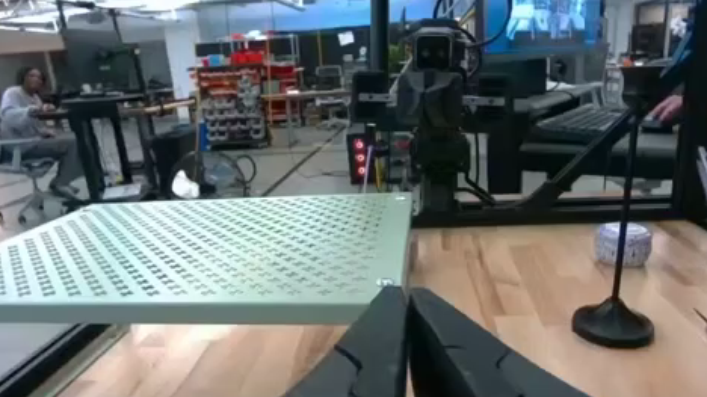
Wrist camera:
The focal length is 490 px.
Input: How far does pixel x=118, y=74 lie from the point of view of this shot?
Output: I'd say 3.235 meters.
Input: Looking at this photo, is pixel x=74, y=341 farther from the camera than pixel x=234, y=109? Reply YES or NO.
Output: NO
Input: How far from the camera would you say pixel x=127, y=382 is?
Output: Its depth is about 0.442 meters.
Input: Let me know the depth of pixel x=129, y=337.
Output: It's roughly 0.514 meters from the lens.
